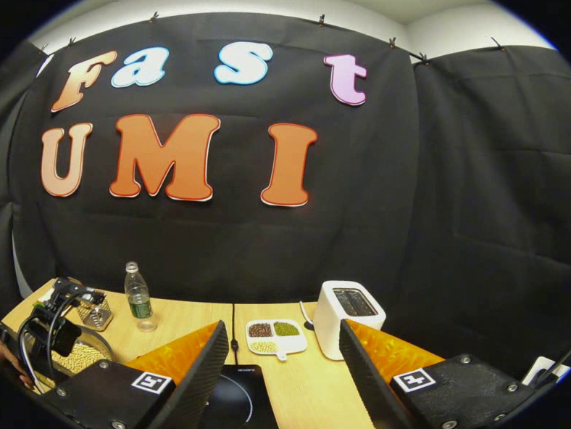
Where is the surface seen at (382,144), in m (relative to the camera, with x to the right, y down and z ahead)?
(0.311, -0.257, 0.667)

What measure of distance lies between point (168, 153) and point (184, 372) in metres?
0.579

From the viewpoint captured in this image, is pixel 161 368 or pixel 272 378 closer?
pixel 161 368

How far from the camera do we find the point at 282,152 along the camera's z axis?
1.950 feet

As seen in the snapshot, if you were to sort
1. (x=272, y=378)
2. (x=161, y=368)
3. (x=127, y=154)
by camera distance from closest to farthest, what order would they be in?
(x=161, y=368) → (x=272, y=378) → (x=127, y=154)

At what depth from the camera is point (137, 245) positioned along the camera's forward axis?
21.87 inches

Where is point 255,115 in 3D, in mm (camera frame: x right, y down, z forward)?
(-78, -296, 561)

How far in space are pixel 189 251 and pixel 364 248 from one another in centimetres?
53.9

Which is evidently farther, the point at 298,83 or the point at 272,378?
the point at 298,83

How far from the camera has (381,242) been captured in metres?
0.728

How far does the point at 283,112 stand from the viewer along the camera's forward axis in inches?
22.72

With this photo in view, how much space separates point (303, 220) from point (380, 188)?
0.278 m

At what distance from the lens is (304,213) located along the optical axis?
25.60 inches

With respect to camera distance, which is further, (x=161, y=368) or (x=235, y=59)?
(x=235, y=59)

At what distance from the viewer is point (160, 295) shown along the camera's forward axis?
597 millimetres

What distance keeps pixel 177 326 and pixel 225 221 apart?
0.358 m

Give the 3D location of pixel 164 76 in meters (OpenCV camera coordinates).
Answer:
(-0.341, -0.453, 0.488)

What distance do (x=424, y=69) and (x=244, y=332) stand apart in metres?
1.212

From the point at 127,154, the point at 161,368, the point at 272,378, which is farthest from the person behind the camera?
the point at 127,154

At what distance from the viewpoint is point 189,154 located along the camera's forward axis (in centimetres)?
54.0

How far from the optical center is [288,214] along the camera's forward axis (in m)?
0.640

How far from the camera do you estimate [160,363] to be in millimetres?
77

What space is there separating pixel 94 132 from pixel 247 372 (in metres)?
0.770
